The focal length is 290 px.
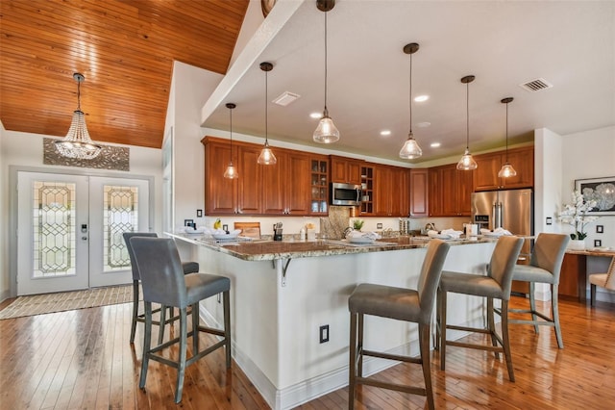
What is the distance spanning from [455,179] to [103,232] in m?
6.76

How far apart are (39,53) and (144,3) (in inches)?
59.2

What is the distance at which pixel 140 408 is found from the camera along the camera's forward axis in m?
1.83

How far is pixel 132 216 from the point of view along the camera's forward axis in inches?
209

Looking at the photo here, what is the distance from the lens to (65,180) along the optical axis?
478 centimetres

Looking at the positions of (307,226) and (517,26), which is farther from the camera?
(307,226)

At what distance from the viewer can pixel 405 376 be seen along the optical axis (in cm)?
218

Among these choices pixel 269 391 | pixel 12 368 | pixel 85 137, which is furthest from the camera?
pixel 85 137

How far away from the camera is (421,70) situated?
254cm

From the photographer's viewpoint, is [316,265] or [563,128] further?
[563,128]

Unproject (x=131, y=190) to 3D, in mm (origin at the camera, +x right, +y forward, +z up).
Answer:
(-3269, 5285, 276)

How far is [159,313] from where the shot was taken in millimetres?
3602

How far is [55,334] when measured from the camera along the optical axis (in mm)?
2998

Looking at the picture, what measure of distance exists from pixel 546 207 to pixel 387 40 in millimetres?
4010

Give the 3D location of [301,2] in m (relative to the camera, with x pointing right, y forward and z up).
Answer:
(-0.04, 1.73, 1.23)

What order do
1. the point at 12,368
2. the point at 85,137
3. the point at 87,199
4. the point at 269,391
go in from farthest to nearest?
the point at 87,199 → the point at 85,137 → the point at 12,368 → the point at 269,391

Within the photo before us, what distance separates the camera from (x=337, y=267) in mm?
2082

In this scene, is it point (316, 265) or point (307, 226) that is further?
point (307, 226)

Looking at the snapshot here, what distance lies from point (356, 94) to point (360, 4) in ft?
4.49

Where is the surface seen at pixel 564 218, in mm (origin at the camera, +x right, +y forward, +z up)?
(4047, 4488, -219)

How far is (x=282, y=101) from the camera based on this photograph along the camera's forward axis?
10.6ft

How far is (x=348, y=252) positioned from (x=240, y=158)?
2944 millimetres

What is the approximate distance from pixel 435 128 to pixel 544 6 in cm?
250
